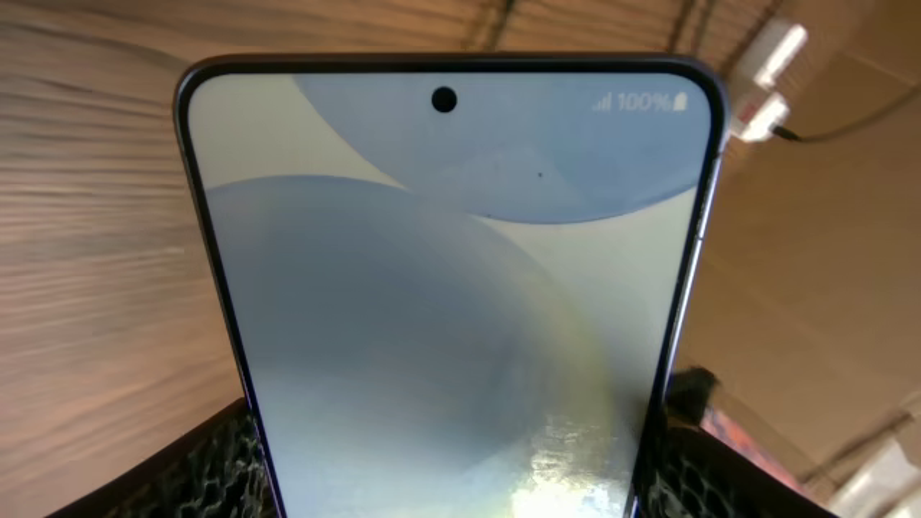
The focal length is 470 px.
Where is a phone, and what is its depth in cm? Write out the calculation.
Pixel: (452, 200)
Edge pixels: (218, 286), (690, 286)
Apparent size = 690 - 218 = 472 px
Actual size ~ 7.6 cm
Depth = focal length * actual size / apparent size = 470 * 7.6 / 472 = 7.6 cm
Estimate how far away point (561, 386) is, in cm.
8.3
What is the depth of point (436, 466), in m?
0.094
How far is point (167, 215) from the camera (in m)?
0.172
